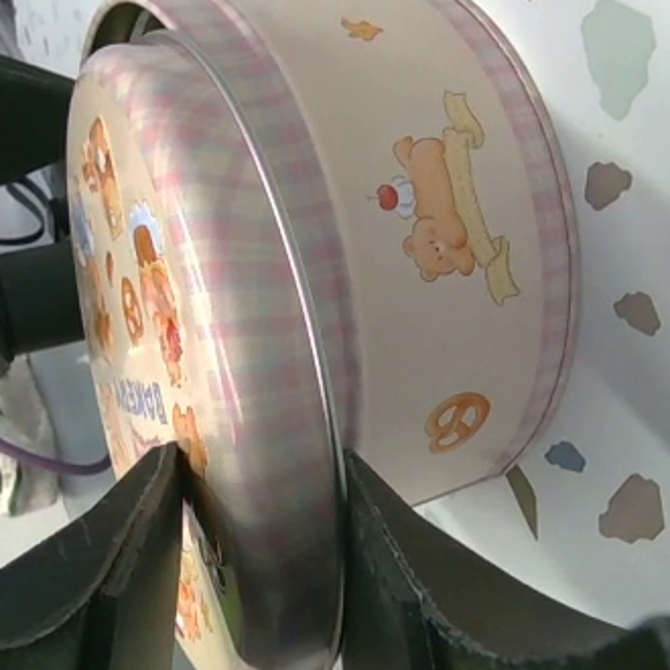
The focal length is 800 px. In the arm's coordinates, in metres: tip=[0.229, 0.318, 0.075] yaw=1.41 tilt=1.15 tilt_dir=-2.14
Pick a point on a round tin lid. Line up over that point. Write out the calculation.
Round tin lid: at (202, 348)
Spot straight below the gripper: (537, 384)
Offset right in the image ≈ 0.010 m (measured in the arm's xy plane; from this camera angle, the point appears left of the landing spot)
Offset up in the image ≈ 0.032 m
Image right, in the arm's axes = (cos(yaw), sin(yaw)) = (cos(1.41), sin(1.41)) = (0.160, 0.987)
Image up, in the arm's axes = (-sin(yaw), cos(yaw)) = (-0.987, 0.160)
Move = offset right × image right + offset up × image up = 0.010 × (0.160, 0.987) + 0.032 × (-0.987, 0.160) = (-0.030, 0.015) m
Goal = tip + move = (0.229, 0.318) + (-0.030, 0.015) = (0.199, 0.333) m
Length of the move = √((-0.030)² + 0.015²) = 0.034 m
Already lined up (within 0.02 m)? 0.034 ≥ 0.02, so no
